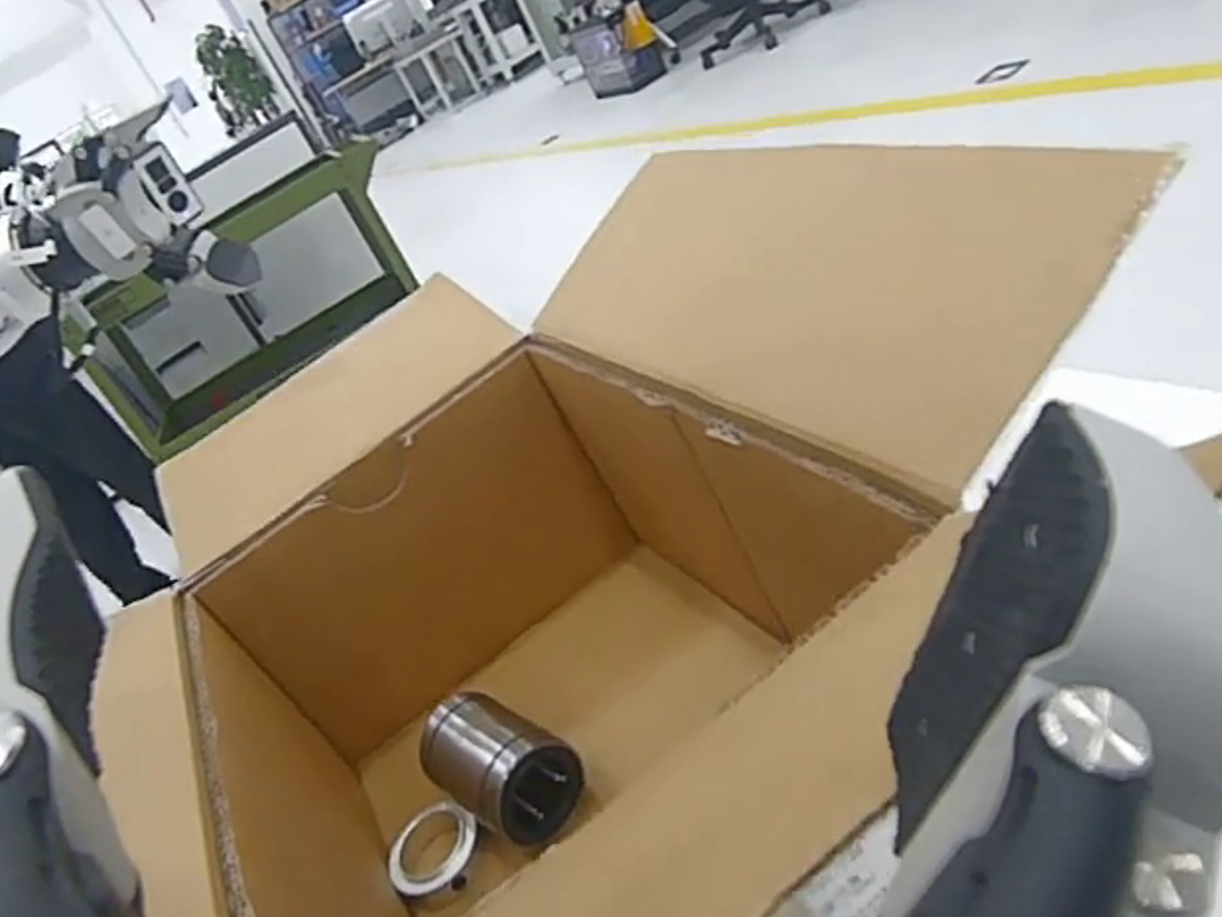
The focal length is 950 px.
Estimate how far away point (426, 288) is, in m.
0.630
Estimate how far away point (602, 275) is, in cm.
48.2
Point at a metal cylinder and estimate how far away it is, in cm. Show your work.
Pixel: (487, 758)
Opposite edges: (470, 811), (529, 723)
Span in the image = sqrt((529 - 470)**2 + (811 - 723)**2) = 106 px
Physical span ~ 4.8 cm
Distance = focal length * physical span / span in the image = 950 * 4.8 / 106 = 43.0 cm
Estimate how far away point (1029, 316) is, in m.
0.260
